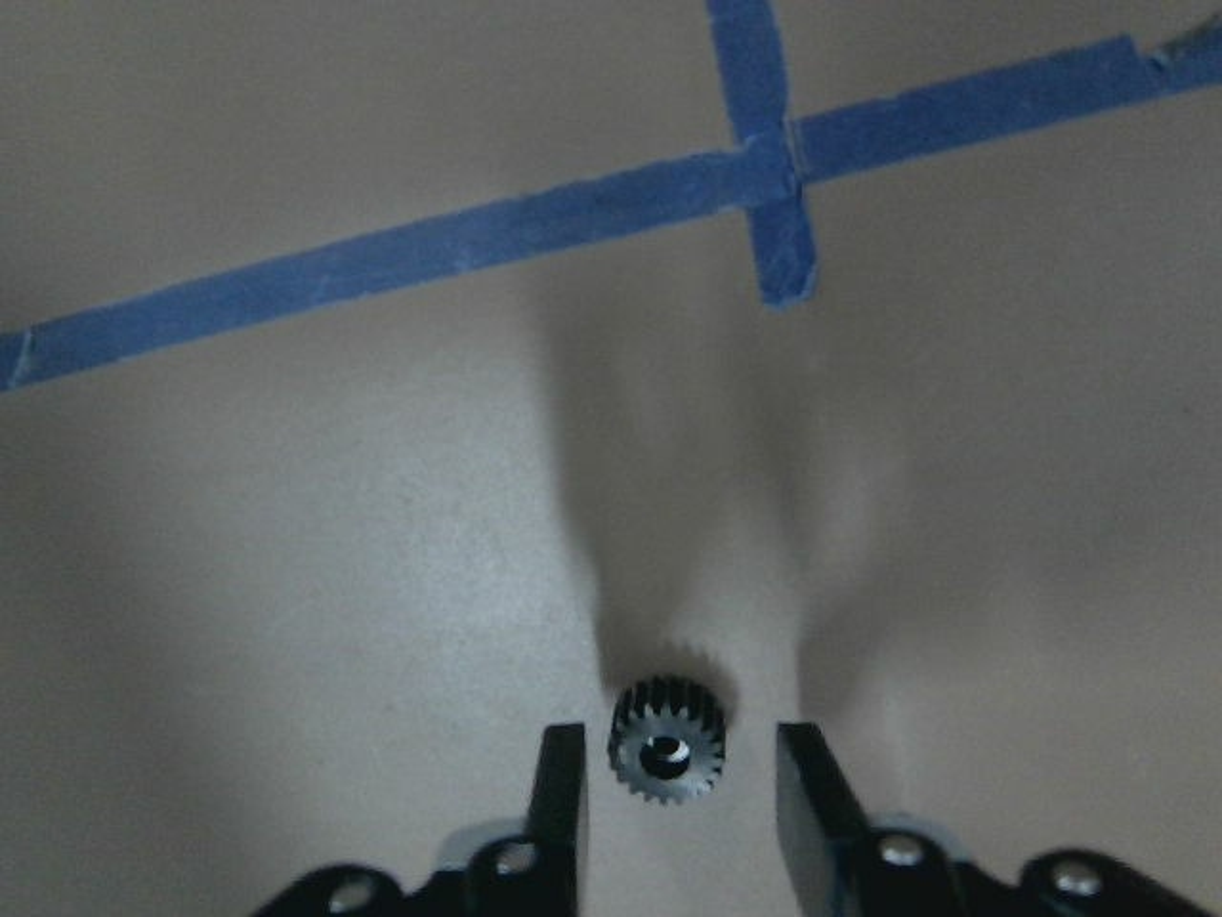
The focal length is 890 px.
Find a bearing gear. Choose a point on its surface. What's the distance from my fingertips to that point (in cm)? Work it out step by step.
Where the fingertips would meet: at (680, 778), depth ≈ 16.0 cm
Bearing gear: at (669, 726), depth ≈ 15.9 cm
Ahead = object depth − fingertip depth = 15.9 − 16.0 = -0.1 cm
Right of the fingertips ≈ -0.2 cm
Down from the fingertips ≈ -0.9 cm
Straight-line distance = √(ahead² + right² + down²) = √((-0.1)² + (-0.2)² + (-0.9)²) = 0.9 cm
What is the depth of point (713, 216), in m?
0.14
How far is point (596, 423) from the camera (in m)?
0.16
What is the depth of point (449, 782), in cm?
18.1
